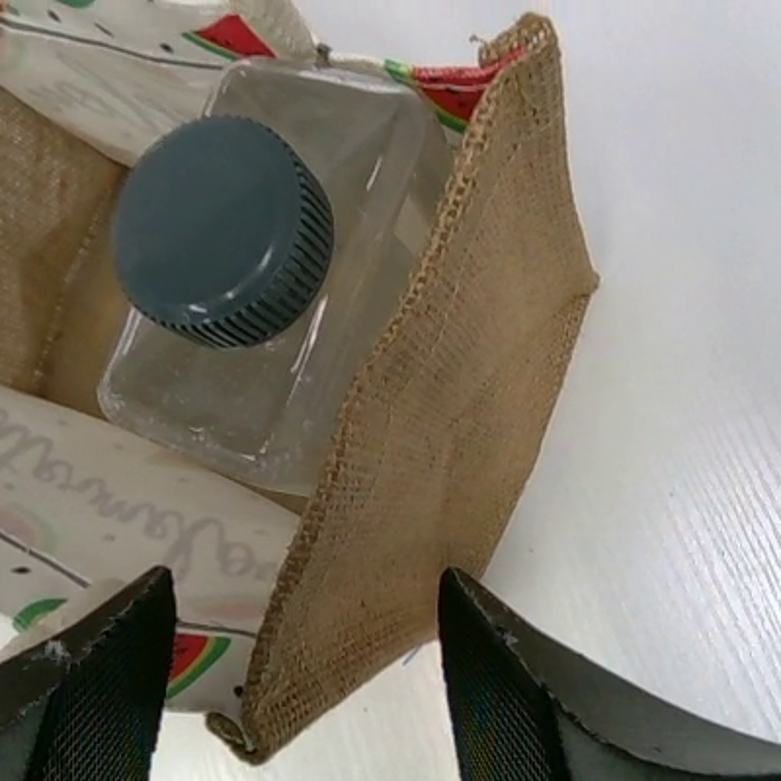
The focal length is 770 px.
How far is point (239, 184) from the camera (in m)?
0.114
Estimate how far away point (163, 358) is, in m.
0.137
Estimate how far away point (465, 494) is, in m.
0.246
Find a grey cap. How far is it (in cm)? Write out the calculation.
Pixel: (221, 231)
Opposite edges: (143, 157), (299, 313)
Span in pixels = sqrt((299 - 143)**2 + (313 - 157)**2) = 221 px
Physical span ~ 3.5 cm
Depth = focal length * physical span / span in pixels = 770 * 3.5 / 221 = 12.2 cm
